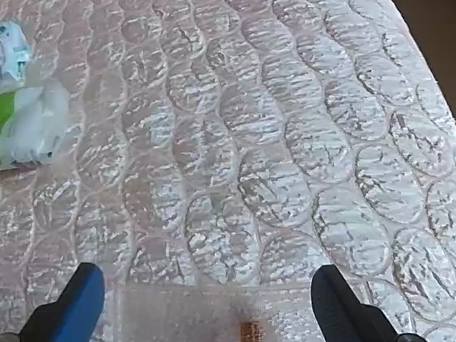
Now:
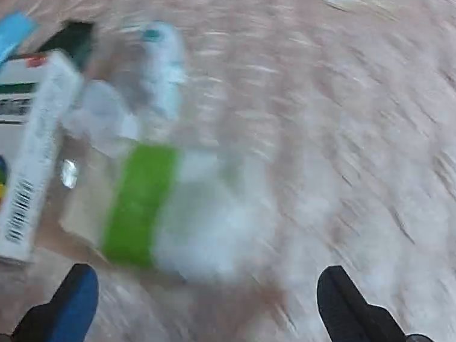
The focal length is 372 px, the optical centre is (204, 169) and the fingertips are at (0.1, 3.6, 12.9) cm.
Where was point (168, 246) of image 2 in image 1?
[6, 145]
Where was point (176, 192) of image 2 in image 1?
[12, 115]
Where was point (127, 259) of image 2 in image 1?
out of view
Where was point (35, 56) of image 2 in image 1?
out of view
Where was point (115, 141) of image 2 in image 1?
out of view
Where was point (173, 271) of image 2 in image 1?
[11, 159]
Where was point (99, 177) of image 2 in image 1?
out of view
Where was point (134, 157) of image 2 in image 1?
out of view
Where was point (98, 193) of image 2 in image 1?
out of view
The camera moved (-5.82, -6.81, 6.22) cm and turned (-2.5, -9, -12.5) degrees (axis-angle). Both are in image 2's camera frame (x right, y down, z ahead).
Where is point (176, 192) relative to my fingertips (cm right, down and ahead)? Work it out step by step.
Match in image 1: (12, 115)
Lens distortion: too large to triangulate
Depth by eye ≈ 14.1 cm
Right of the camera = (x − centre x) × depth / focal length = (176 − 204) × 14.1 / 372 = -1.1 cm
Down from the camera = (y − centre y) × depth / focal length = (192 − 169) × 14.1 / 372 = 0.9 cm
From the fingertips = (right, down, depth) − fingertips = (-1.1, 0.9, 14.1) − (0.1, 3.6, 12.9) = (-1.2, -2.7, 1.2) cm
Would the fingertips close on that exact spot? no
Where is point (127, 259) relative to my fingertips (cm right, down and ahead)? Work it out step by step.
Match in image 1: out of view, so can't triangulate
Depth by eye ≈ 13.3 cm
Right of the camera = (x − centre x) × depth / focal length = (127 − 204) × 13.3 / 372 = -2.8 cm
Down from the camera = (y − centre y) × depth / focal length = (259 − 169) × 13.3 / 372 = 3.2 cm
From the fingertips = (right, down, depth) − fingertips = (-2.8, 3.2, 13.3) − (0.1, 3.6, 12.9) = (-2.9, -0.4, 0.4) cm
Would the fingertips close on that exact spot? maybe
